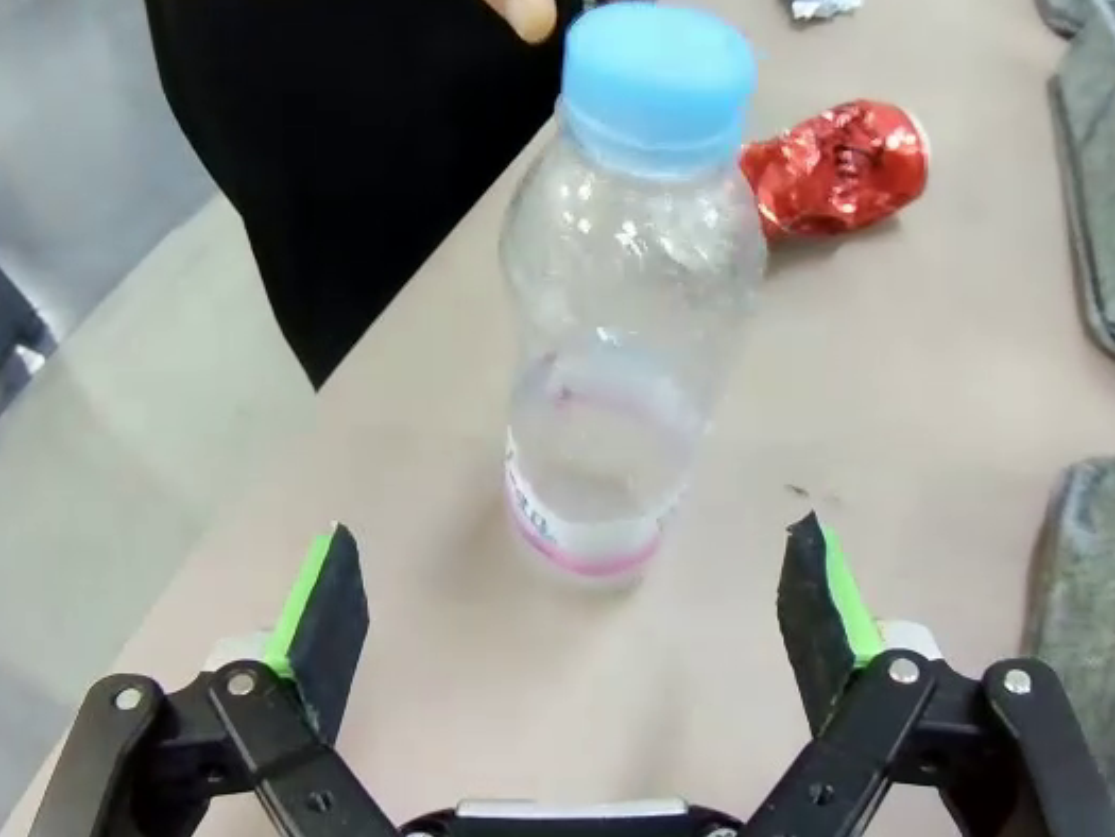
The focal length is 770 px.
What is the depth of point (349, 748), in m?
0.20
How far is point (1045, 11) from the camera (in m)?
0.49
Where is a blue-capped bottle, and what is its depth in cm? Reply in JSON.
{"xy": [631, 236], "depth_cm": 12.6}
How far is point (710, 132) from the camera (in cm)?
11.4
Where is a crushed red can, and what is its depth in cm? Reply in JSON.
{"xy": [848, 166], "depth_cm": 30.9}
